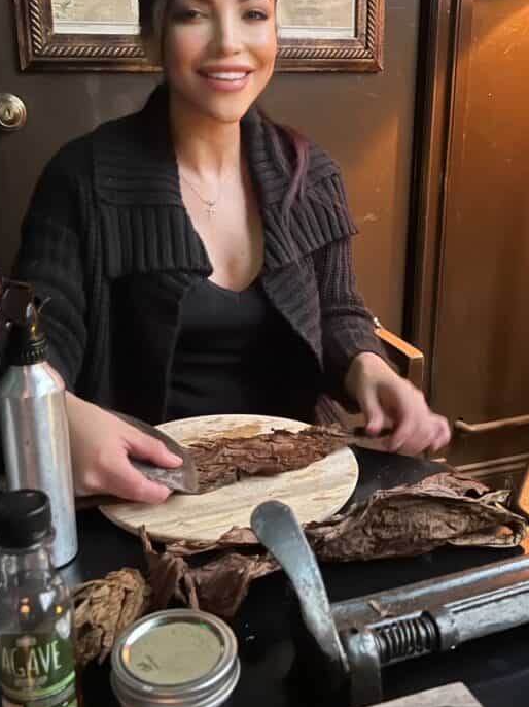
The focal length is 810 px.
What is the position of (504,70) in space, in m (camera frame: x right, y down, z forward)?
(0.60, -0.70, 2.00)

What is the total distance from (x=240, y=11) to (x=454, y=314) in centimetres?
112

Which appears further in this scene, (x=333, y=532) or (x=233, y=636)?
(x=333, y=532)

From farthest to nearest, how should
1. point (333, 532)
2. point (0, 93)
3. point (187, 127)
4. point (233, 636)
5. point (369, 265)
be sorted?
point (369, 265) → point (0, 93) → point (187, 127) → point (333, 532) → point (233, 636)

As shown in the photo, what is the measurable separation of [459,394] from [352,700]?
1729 millimetres

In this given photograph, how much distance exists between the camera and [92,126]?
170cm

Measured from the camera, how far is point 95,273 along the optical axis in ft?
4.10

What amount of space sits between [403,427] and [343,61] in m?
1.10

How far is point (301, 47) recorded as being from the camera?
1796 millimetres

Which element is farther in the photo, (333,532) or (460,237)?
(460,237)

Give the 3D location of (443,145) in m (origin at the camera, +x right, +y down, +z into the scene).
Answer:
(0.44, -0.51, 1.99)

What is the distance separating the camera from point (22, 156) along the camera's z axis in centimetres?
167

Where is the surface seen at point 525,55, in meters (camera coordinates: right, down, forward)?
(0.65, -0.74, 2.01)

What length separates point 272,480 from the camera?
36.6 inches

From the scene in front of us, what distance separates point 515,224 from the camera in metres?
2.16

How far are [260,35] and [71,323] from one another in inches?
22.6

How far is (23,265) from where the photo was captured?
1.20 m

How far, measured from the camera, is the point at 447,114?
6.45ft

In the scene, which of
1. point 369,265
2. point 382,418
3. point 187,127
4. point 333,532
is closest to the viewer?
point 333,532

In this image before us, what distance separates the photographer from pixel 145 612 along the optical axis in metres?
0.68

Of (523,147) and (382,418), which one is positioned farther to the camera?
(523,147)

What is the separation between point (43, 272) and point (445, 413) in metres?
1.38

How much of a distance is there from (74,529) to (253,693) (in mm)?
260
